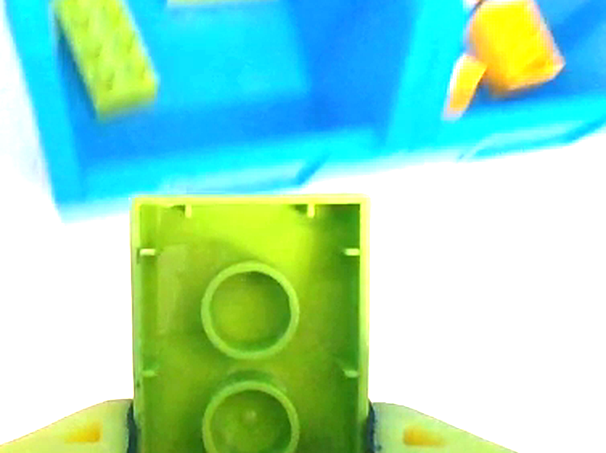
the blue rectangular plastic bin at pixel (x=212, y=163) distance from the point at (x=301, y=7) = 5.0 inches
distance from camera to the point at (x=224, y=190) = 10.7 inches
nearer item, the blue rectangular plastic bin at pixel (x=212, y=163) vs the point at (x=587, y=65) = The blue rectangular plastic bin at pixel (x=212, y=163)
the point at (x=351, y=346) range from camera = 3.4 inches
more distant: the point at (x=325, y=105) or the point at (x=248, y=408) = The point at (x=325, y=105)
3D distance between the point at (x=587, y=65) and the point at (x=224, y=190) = 8.9 inches
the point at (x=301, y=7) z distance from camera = 13.2 inches
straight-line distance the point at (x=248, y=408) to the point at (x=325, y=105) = 10.0 inches
